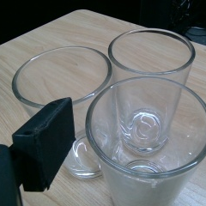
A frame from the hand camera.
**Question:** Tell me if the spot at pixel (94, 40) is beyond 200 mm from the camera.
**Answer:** yes

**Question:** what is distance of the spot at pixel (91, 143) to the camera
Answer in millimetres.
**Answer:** 86 mm

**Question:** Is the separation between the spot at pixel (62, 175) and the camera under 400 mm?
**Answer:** yes

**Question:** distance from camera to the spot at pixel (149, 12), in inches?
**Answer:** 51.2 in

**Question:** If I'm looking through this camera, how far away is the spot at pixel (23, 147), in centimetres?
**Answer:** 6.8 cm

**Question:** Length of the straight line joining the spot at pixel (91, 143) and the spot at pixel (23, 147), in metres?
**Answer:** 0.028 m

